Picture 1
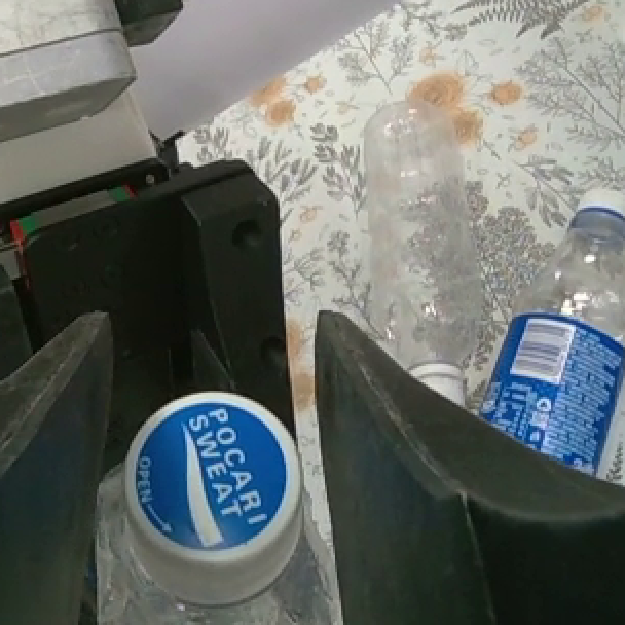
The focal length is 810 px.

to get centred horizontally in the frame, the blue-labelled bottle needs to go left.
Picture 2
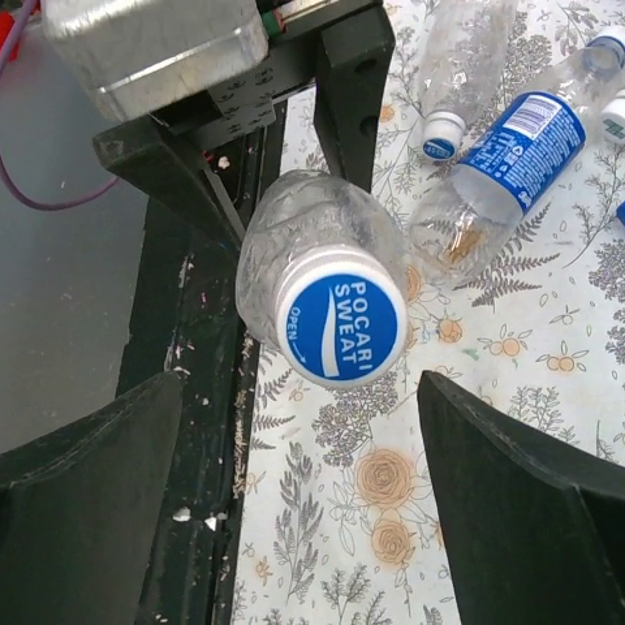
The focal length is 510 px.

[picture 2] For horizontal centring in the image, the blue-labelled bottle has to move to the left.
